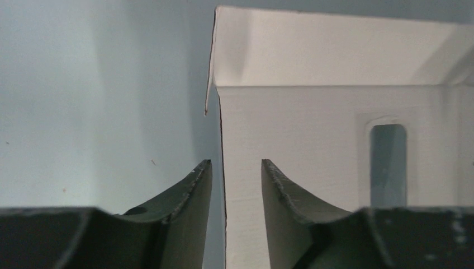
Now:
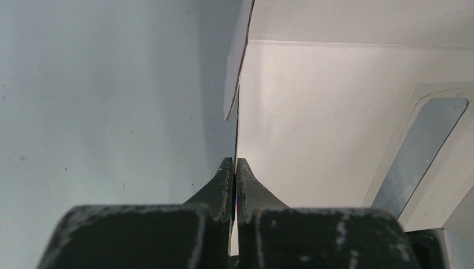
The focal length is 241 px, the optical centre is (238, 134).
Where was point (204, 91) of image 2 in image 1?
[169, 120]
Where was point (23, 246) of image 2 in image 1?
out of view
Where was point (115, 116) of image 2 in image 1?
[30, 171]
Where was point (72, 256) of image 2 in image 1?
on the gripper
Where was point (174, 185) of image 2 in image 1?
hidden
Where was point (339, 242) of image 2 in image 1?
on the gripper
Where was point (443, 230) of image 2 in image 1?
out of view
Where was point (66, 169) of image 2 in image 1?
out of view
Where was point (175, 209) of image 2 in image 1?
on the gripper
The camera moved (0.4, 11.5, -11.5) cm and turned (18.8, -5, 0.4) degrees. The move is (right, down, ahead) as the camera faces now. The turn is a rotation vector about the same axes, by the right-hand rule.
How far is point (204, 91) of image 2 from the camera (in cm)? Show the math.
Match in image 1: (169, 120)
Lens distortion: small
Corrected for the turn = (169, 120) rotated by (-18.8, 5, -0.4) degrees = (190, 201)
Disparity in y = 201 - 91 = 110 px
Pixels from centre = 201 - 134 = 67 px
Depth = (focal length * move down - pixels from centre * move ahead) / disparity = (241 * 11.5 - 67 * (-11.5)) / 110 = (2771.5 - (-770.5)) / 110 = 3542 / 110 = 32.2 cm
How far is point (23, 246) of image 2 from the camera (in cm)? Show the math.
Match in image 1: out of view, so can't triangulate
Depth by eye: about 26.3 cm
